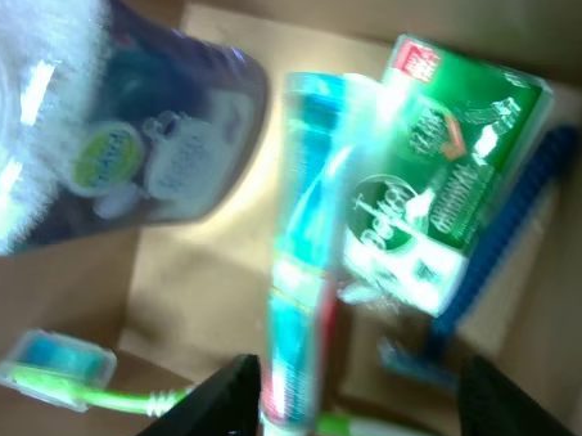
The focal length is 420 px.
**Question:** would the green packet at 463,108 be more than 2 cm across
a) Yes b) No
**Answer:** a

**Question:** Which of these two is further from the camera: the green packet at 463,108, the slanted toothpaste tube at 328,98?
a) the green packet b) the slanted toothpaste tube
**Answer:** a

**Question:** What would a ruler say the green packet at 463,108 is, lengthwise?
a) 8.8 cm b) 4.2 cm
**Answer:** a

